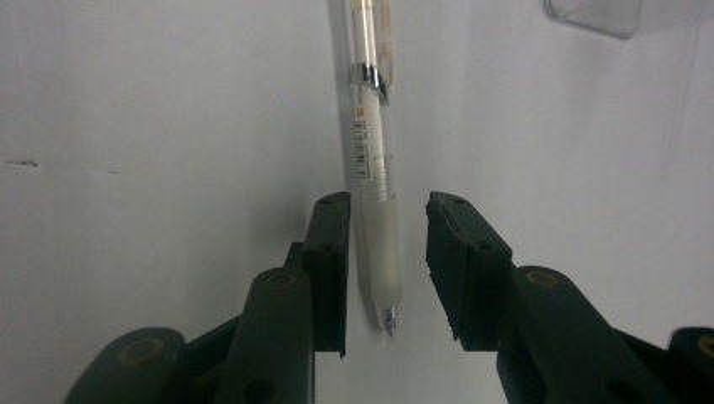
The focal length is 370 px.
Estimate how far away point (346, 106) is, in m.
0.121
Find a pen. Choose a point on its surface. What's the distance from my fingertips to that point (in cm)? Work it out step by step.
Where the fingertips would meet: at (385, 222), depth ≈ 11.2 cm
Pen: at (378, 174), depth ≈ 12.1 cm
Forward = object depth − fingertip depth = 12.1 − 11.2 = 0.9 cm
Right of the fingertips ≈ -0.2 cm
Down from the fingertips ≈ -1.5 cm
Straight-line distance = √(forward² + right² + down²) = √(0.9² + (-0.2)² + (-1.5)²) = 1.8 cm
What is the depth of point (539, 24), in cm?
14.4
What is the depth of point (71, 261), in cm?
9.9
